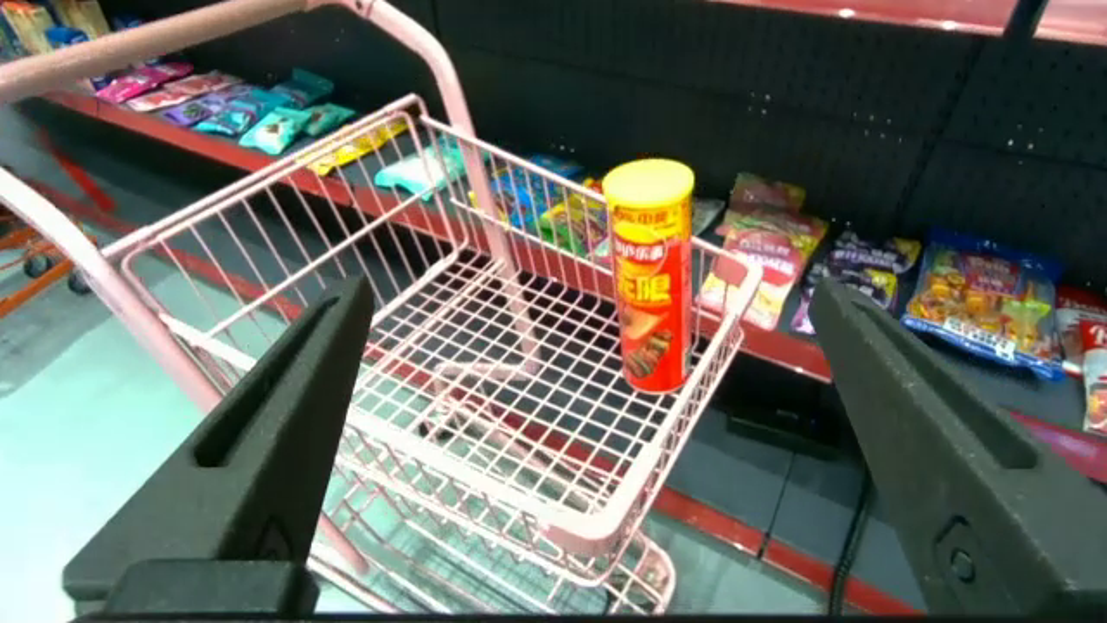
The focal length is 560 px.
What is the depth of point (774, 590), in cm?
97.6
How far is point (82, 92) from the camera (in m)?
1.36
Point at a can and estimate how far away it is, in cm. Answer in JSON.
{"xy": [652, 274], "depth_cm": 45.2}
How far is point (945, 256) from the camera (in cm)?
78.1
